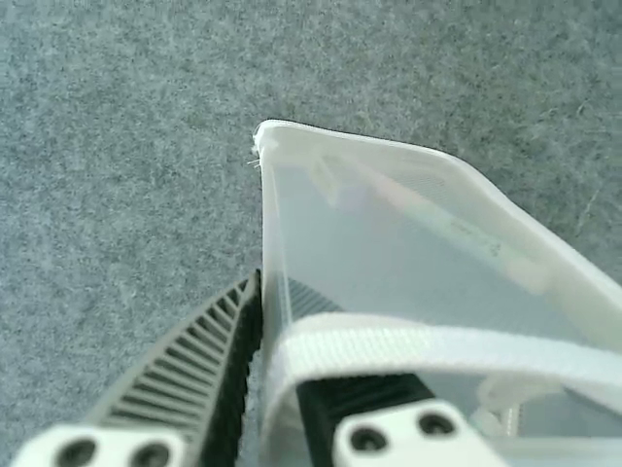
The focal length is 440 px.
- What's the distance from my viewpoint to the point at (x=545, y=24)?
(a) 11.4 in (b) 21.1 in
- a
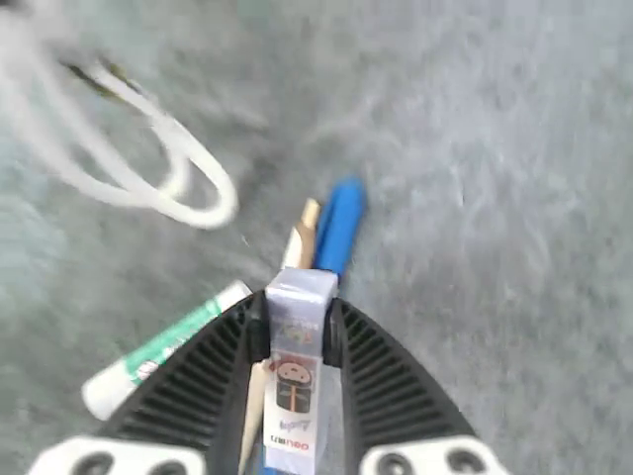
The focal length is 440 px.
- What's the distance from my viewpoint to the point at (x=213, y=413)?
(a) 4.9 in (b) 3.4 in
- b
